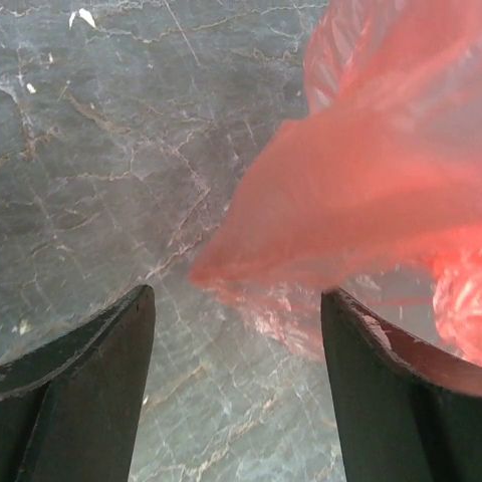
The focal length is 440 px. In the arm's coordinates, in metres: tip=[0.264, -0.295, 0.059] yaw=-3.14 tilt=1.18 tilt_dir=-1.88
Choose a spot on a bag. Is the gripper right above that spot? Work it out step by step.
Bag: at (271, 271)
Going straight down, the gripper lands at: (169, 303)
Gap right in the image ≈ 0.013 m
Gap up in the image ≈ 0.009 m
Image right, in the arm's axes = (cos(yaw), sin(yaw)) = (cos(-3.14), sin(-3.14)) = (-1.000, -0.002)
Image up, in the arm's axes = (-sin(yaw), cos(yaw)) = (0.002, -1.000)
Move = gap right * image right + gap up * image up = 0.013 * (-1.000, -0.002) + 0.009 * (0.002, -1.000) = (-0.013, -0.009) m
Target = tip + move = (0.264, -0.295) + (-0.013, -0.009) = (0.251, -0.304) m
Length of the move = sqrt((-0.013)^2 + (-0.009)^2) = 0.016 m
Lined up (within 0.02 m)? 0.016 < 0.02, so yes
